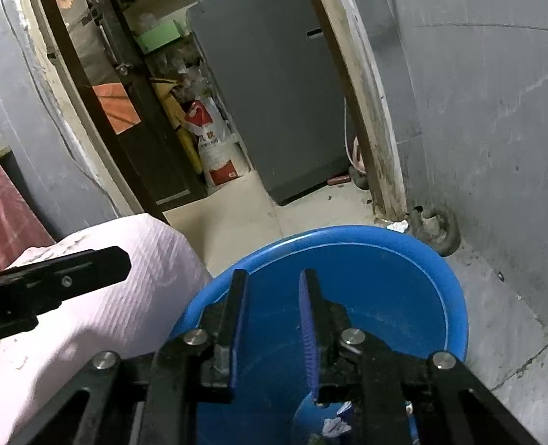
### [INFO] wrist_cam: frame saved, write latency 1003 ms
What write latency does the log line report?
The log line reports a write latency of 1003 ms.

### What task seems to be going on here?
Picking items out of a tub

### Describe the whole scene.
Black gripper fingers reach over a round blue tub that has a few small things at the bottom, and pale fabric lies to the left. Behind the tub is a doorway with a worn wooden frame, with a dark door and assorted bags and items beyond it. The wall on the right is plain grey, and a pair of shoes sits on the floor near the door frame.

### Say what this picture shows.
A black two-fingered gripper is held over a round blue tub on a concrete floor, with a doorway behind it.

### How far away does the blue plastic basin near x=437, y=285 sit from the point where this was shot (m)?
The camera is 0.220 meters from the blue plastic basin near x=437, y=285.

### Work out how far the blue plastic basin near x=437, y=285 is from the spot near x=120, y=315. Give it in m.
I get 0.268 meters.

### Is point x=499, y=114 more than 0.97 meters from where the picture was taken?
no

